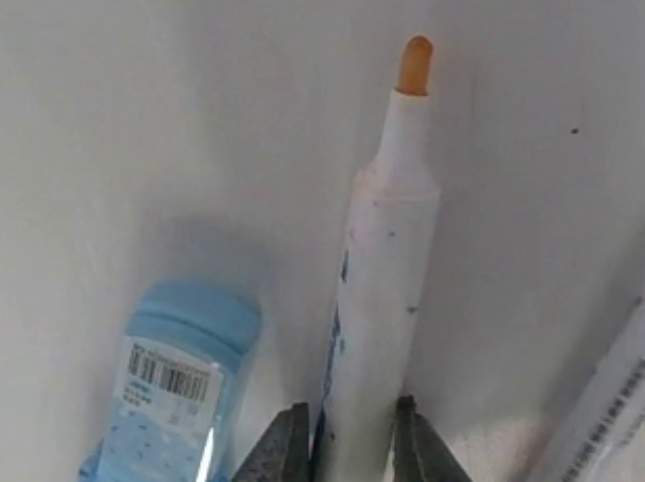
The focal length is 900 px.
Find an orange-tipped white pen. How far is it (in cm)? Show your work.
Location: (395, 201)
Opposite edges: (330, 345), (408, 359)
Size in the image = sqrt((408 - 330)**2 + (359 - 345)**2) = 79 px
Actual size ~ 1.2 cm
Distance = focal length * actual size / size in the image = 900 * 1.2 / 79 = 13.7 cm
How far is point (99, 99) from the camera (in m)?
0.137
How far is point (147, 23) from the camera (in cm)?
13.1
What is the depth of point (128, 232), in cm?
14.6
